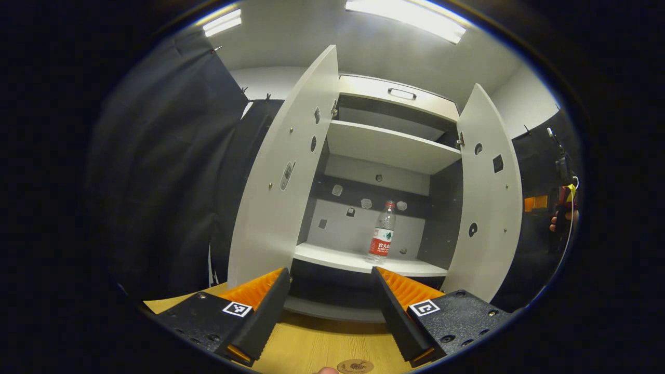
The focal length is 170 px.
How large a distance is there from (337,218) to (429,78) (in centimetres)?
188.6

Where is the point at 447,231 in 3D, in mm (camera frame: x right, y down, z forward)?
(400, 166, 454)

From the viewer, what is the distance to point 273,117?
3.321 feet

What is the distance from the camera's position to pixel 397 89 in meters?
0.48

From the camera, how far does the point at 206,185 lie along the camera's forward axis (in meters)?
0.73

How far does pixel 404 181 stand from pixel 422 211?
0.18m

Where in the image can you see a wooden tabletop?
(311, 345)

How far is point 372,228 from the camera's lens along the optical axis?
26.45 inches

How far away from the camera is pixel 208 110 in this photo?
2.027ft

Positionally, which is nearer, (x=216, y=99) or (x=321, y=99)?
(x=321, y=99)

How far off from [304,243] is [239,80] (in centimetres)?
195.2

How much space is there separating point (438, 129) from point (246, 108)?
128.3 cm

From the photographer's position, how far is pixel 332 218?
68.7 cm

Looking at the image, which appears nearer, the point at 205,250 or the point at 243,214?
the point at 243,214

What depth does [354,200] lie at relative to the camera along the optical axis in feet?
2.29

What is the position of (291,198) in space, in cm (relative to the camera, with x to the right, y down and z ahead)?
(-7.5, 1.9, 30.3)

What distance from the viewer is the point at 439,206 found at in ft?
1.82

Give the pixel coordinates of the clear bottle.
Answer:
[382,233]

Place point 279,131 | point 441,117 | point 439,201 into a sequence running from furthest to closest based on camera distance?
point 439,201, point 441,117, point 279,131

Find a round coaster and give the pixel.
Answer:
[355, 366]
